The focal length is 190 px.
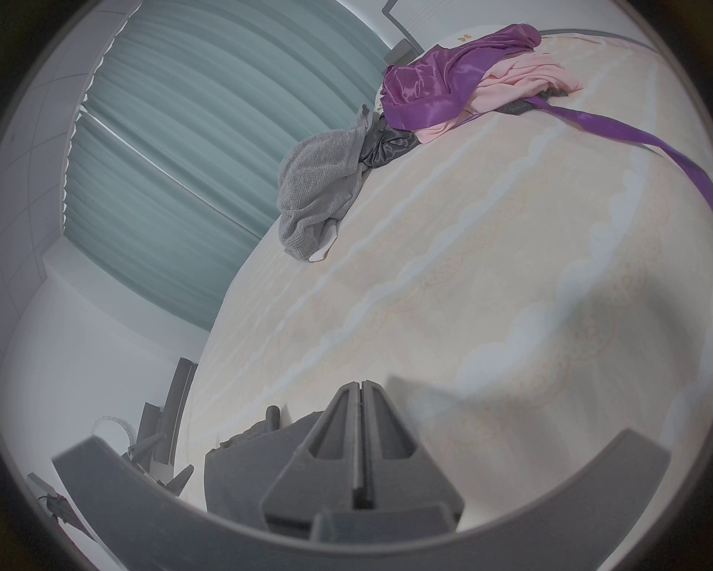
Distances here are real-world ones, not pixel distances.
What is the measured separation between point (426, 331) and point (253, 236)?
1.65 m

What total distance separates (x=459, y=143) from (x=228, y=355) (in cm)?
54.3

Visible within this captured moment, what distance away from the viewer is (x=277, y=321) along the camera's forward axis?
247 mm

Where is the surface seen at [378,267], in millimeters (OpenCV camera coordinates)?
(18, -16, 153)

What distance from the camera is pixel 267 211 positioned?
1.33m

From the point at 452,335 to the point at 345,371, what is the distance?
7.2 centimetres

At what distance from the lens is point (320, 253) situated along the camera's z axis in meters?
0.24

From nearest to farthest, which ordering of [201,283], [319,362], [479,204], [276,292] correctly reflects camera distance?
1. [479,204]
2. [319,362]
3. [276,292]
4. [201,283]

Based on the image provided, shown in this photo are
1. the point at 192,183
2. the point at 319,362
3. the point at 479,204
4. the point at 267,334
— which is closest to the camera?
the point at 479,204

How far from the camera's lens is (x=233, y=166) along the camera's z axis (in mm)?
1061

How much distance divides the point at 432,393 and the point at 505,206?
0.11 meters

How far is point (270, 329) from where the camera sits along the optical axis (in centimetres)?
25.3

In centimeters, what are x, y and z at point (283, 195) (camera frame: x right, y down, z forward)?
(-10.4, -13.2, 25.3)

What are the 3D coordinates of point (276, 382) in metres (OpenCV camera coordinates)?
(-0.080, 0.096, 0.175)

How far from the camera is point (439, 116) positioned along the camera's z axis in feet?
0.58

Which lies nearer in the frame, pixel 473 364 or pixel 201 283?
pixel 473 364

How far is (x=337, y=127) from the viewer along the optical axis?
104.2cm

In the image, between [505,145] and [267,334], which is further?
[267,334]

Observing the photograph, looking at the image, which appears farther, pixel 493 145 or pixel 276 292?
pixel 276 292

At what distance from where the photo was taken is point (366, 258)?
171 millimetres

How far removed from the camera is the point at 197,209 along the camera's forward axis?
3.840ft

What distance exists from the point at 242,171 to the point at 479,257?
1541mm

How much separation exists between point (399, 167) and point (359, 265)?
0.16m
